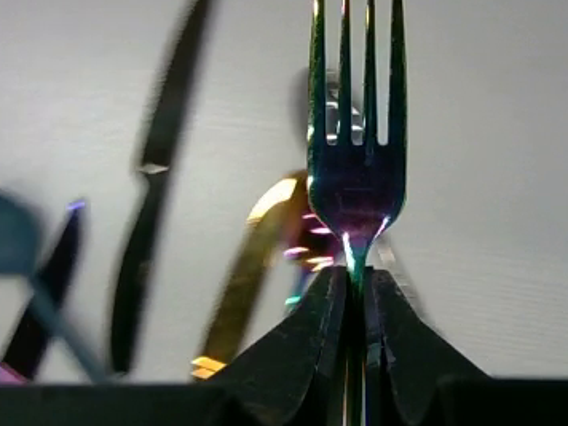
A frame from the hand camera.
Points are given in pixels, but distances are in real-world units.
dist the spot at (300, 88) to the spot at (527, 248) - 14 centimeters
dist the spot at (55, 249) to the spot at (181, 251) - 6 centimeters
dist the spot at (444, 310) to the spot at (393, 383) - 24 centimeters
estimated depth of the spot at (300, 88) - 33 centimeters
distance camera to the spot at (393, 383) - 8 centimeters
range to the spot at (55, 249) - 33 centimeters
